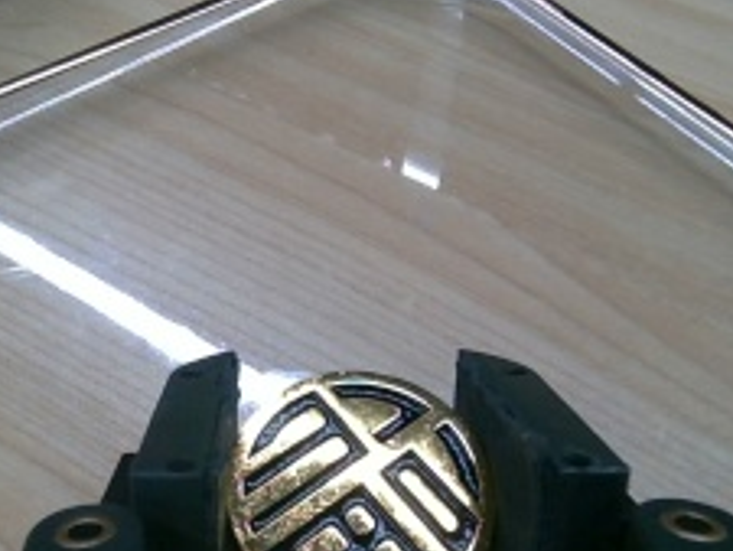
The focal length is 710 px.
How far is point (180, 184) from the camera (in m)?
0.158
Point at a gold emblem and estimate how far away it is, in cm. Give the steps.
Position in the image: (353, 477)
Edges: (237, 530), (477, 470)
Apparent size = √((477 − 237)² + (530 − 470)²) = 247 px
Physical size ≈ 2.9 cm
Depth = focal length × physical size / apparent size = 710 × 2.9 / 247 = 8.3 cm
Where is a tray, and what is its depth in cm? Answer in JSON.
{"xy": [359, 171], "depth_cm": 16.1}
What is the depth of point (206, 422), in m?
0.079
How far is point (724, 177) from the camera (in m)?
0.162
